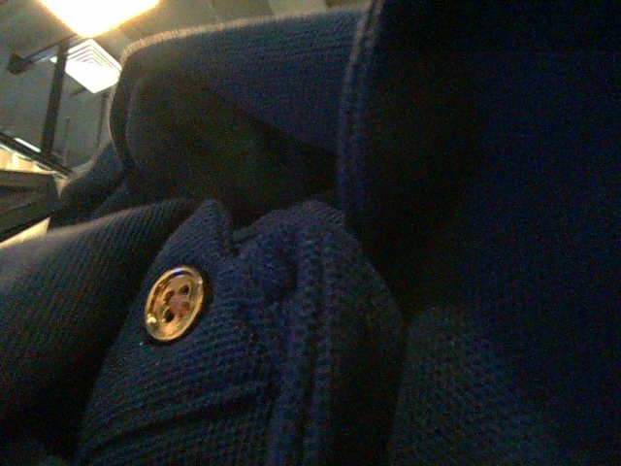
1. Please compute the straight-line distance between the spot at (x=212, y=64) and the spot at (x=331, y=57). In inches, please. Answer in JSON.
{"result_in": 0.9}
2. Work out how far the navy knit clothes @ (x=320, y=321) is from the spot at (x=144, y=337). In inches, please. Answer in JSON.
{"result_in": 1.2}
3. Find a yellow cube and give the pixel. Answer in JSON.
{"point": null}
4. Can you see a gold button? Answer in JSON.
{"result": true}
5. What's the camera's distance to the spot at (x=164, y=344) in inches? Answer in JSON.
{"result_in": 2.5}
